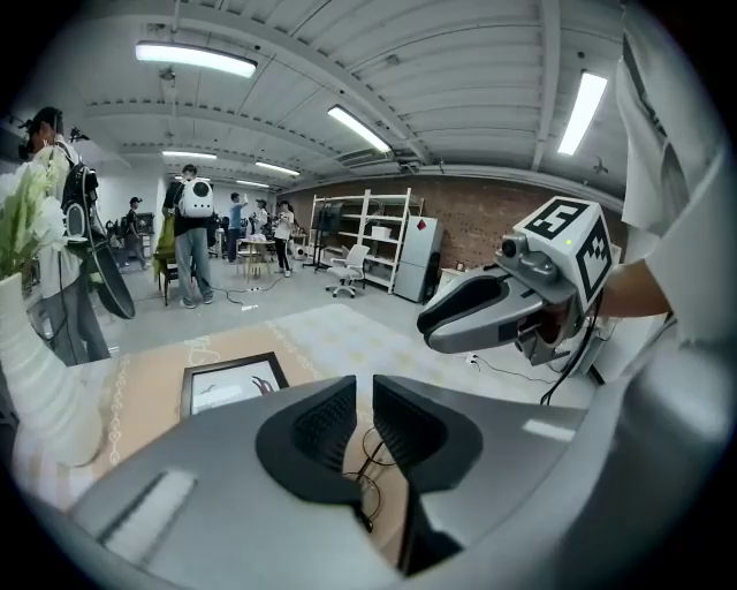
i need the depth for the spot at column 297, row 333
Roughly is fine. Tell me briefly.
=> Looking through the camera, the spot at column 297, row 333 is about 0.37 m away.
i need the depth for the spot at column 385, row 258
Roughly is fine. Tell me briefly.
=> Looking through the camera, the spot at column 385, row 258 is about 3.71 m away.
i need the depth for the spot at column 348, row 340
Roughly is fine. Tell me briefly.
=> Looking through the camera, the spot at column 348, row 340 is about 0.39 m away.
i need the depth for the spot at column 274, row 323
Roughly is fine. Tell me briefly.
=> Looking through the camera, the spot at column 274, row 323 is about 0.39 m away.
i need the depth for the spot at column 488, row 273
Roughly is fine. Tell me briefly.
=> Looking through the camera, the spot at column 488, row 273 is about 0.16 m away.
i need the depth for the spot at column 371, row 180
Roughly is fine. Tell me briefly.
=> Looking through the camera, the spot at column 371, row 180 is about 4.10 m away.
